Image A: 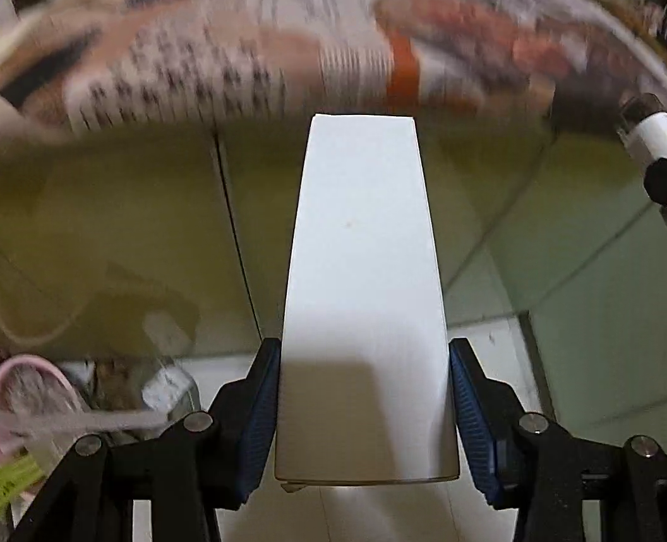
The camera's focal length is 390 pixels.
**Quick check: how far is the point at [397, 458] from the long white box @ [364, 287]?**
The point at [397, 458] and the long white box @ [364, 287] are 2.1 inches apart.

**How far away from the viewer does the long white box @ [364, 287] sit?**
The long white box @ [364, 287] has a depth from the camera of 4.9 inches.

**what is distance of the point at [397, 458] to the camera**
The camera sees the point at [397, 458] at a depth of 3.7 inches.

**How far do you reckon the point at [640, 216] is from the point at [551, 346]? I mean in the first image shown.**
The point at [640, 216] and the point at [551, 346] sit about 17.2 inches from each other.

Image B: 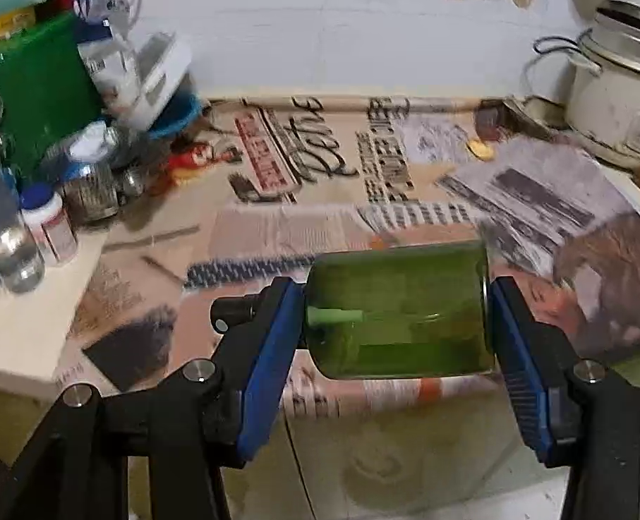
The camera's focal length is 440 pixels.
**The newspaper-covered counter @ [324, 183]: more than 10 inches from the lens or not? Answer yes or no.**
Yes

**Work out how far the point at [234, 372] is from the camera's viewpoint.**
The point at [234, 372] has a depth from the camera of 3.4 inches.

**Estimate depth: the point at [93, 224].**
Seen from the camera, the point at [93, 224] lies at a depth of 20.9 inches.

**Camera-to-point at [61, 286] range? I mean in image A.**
The point at [61, 286] sits 18.5 inches from the camera.

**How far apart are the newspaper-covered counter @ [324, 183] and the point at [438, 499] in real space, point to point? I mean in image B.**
The actual distance between the newspaper-covered counter @ [324, 183] and the point at [438, 499] is close to 27.9 inches.

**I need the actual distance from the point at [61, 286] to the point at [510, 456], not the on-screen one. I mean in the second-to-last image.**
The vector from the point at [61, 286] to the point at [510, 456] has a length of 23.4 inches.

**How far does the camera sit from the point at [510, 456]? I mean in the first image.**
From where the picture was taken, the point at [510, 456] is about 2.7 inches away.

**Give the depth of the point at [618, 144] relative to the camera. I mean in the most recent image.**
The point at [618, 144] lies at roughly 23.5 inches from the camera.

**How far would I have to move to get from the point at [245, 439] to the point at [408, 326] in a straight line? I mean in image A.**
The distance of the point at [245, 439] from the point at [408, 326] is about 2.4 inches.

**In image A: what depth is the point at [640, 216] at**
The depth of the point at [640, 216] is 20.8 inches.

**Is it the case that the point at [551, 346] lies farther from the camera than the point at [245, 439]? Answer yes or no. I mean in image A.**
Yes

